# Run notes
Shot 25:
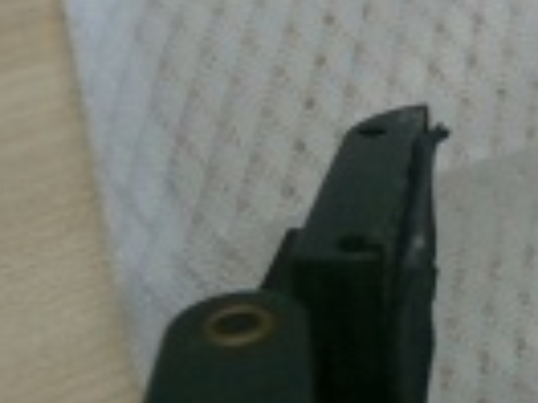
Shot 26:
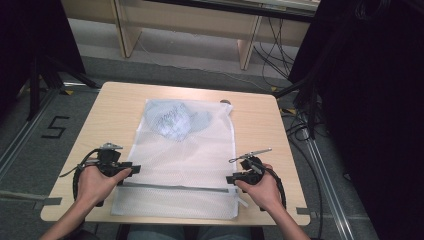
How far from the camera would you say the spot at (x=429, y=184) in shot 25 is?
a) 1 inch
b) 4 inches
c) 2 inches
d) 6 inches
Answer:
b
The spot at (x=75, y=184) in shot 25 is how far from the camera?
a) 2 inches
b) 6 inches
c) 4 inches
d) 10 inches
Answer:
b
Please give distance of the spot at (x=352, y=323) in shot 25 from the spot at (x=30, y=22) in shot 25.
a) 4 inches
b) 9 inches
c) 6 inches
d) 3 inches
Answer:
a
